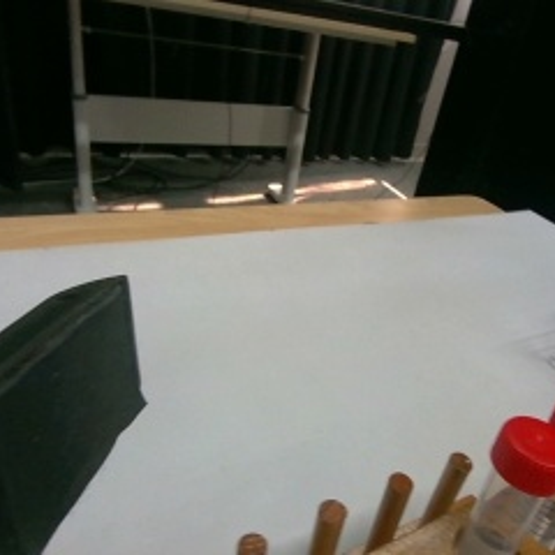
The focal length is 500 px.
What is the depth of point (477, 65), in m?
1.463
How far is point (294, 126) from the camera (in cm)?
184.7
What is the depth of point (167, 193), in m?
1.941
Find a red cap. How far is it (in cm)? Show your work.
Pixel: (533, 454)
Endpoints: (516, 487), (548, 423)
Size in pixels = √((548 − 516)² + (487 − 423)²) = 72 px
Physical size ≈ 2.1 cm
Distance from the camera = focal length × physical size ÷ size in pixels = 500 × 2.1 ÷ 72 = 14.6 cm
